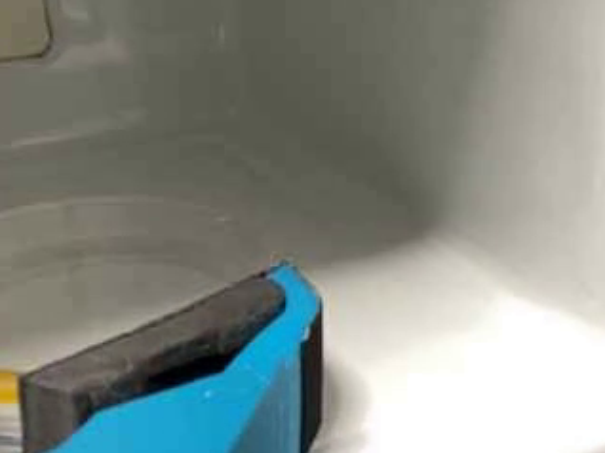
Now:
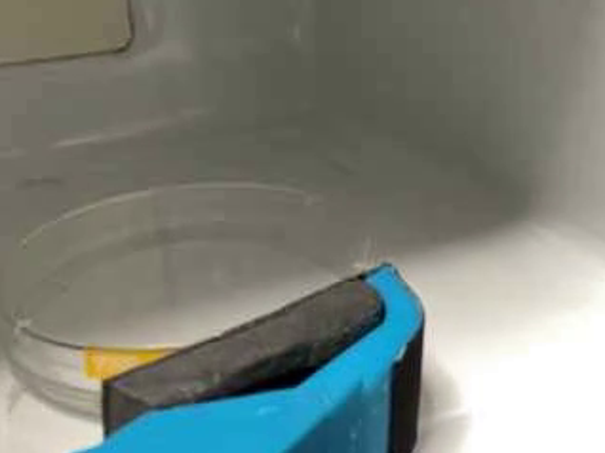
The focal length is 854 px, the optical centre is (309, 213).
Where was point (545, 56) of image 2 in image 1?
[444, 75]
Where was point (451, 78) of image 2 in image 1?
[362, 93]
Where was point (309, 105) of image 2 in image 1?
[232, 113]
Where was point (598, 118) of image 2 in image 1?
[491, 139]
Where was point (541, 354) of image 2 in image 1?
[425, 375]
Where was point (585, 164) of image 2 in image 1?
[481, 183]
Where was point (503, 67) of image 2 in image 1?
[407, 84]
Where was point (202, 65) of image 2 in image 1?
[123, 71]
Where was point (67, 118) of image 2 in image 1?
out of view
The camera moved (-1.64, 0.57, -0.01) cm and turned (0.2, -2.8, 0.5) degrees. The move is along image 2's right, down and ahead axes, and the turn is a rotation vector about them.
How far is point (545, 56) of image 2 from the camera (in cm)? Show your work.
Same point in image 1: (444, 75)
Lens distortion: small
Without the rotation = (444, 75) rotated by (-0.2, 2.8, -0.5) degrees = (486, 75)
Disparity in x = 486 - 545 = -59 px
Pixels from centre = 486 - 309 = 177 px
Depth = (focal length * move right - pixels from centre * move ahead) / disparity = (854 * (-1.64) - 177 * (-0.01)) / (-59) = (-1400.56 - (-1.77)) / (-59) = -1398.79 / (-59) = 23.7 cm
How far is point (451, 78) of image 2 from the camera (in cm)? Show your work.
Same point in image 1: (362, 93)
Lens distortion: small
Without the rotation = (362, 93) rotated by (-0.2, 2.8, -0.5) degrees = (403, 95)
Disparity in x = 403 - 451 = -48 px
Pixels from centre = 403 - 309 = 94 px
Depth = (focal length * move right - pixels from centre * move ahead) / disparity = (854 * (-1.64) - 94 * (-0.01)) / (-48) = (-1400.56 - (-0.94)) / (-48) = -1399.62 / (-48) = 29.2 cm
